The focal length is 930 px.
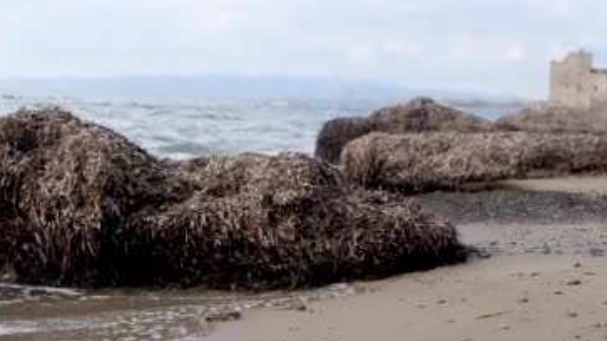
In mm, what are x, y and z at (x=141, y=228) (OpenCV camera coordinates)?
(-1352, 481, 7848)

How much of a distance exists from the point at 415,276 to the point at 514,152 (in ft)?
28.9

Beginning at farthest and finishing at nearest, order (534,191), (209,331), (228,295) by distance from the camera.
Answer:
(534,191), (228,295), (209,331)

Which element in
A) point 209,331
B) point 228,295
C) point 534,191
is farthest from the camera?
point 534,191

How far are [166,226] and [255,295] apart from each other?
3.56ft

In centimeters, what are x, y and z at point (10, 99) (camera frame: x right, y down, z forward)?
(-2144, -522, 6916)

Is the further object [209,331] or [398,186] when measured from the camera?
[398,186]

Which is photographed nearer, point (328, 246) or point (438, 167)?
point (328, 246)

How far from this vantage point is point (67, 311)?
6789 millimetres

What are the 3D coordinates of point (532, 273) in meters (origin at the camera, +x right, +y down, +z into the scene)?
(1.69, 0.76, 6.80)

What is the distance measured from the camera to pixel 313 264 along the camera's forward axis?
24.3 feet

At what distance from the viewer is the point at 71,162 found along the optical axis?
27.2 feet

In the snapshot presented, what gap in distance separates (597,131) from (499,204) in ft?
62.4

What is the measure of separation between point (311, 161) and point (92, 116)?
38.1m

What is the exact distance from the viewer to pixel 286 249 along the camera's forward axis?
748 cm

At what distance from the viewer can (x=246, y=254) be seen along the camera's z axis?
7546 millimetres

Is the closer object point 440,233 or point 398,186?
point 440,233

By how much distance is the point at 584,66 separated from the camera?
7764cm

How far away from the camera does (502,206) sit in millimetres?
11893

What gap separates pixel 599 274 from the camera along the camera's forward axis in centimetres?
646

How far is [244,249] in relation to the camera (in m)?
7.57

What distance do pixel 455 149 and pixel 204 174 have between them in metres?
7.75

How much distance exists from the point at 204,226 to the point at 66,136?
1.93 m
